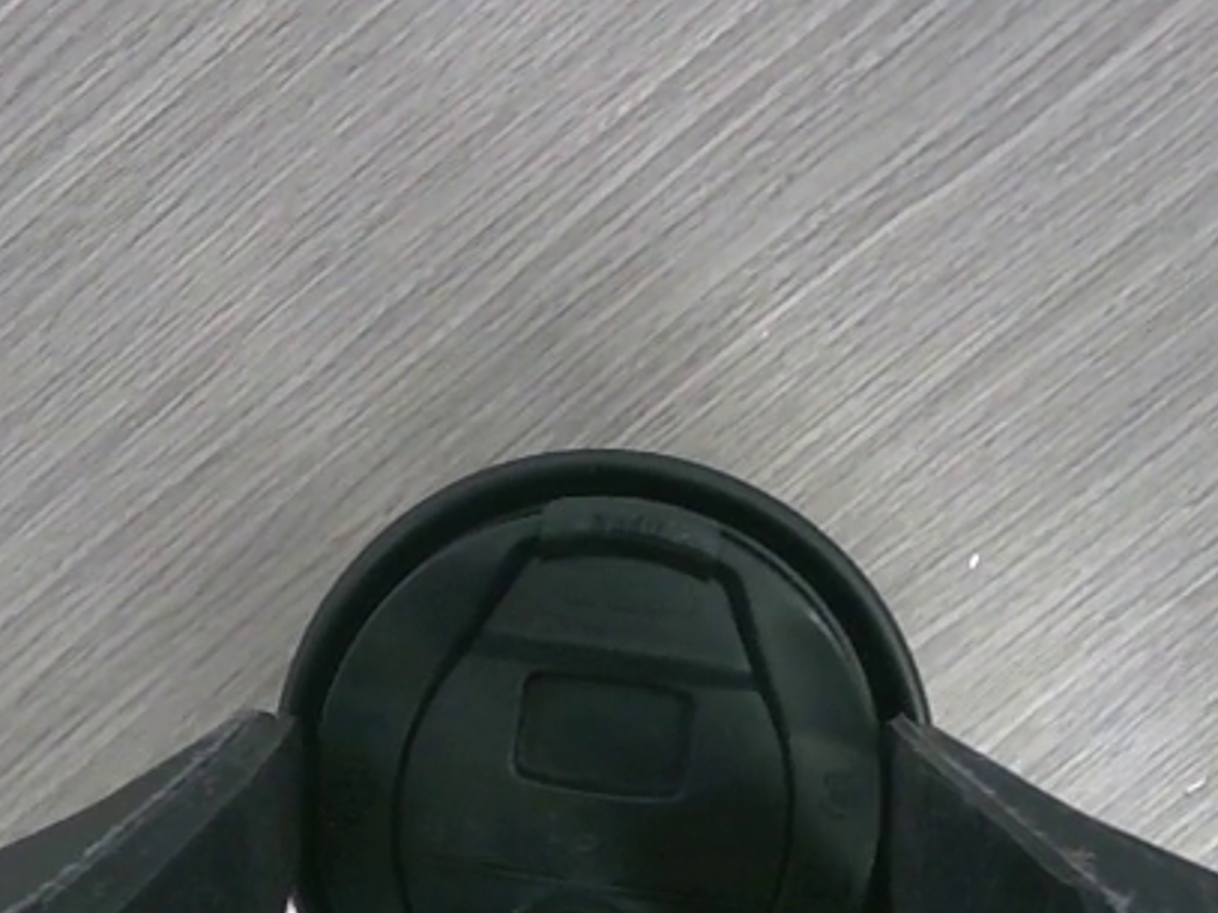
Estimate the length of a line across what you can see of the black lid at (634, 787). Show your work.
Actual size: about 7.3 cm
Endpoints: (303, 740), (883, 823)
Size in pixels = sqrt((883 - 303)^2 + (823 - 740)^2) = 586 px
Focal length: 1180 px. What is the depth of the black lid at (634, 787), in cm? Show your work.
Depth = focal length * actual size / size in pixels = 1180 * 7.3 / 586 = 14.7 cm
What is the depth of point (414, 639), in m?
0.146
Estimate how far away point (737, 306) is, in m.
0.250
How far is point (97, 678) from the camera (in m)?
0.255
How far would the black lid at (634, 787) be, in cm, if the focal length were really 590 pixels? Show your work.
Depth = focal length * actual size / size in pixels = 590 * 7.3 / 586 = 7.3 cm
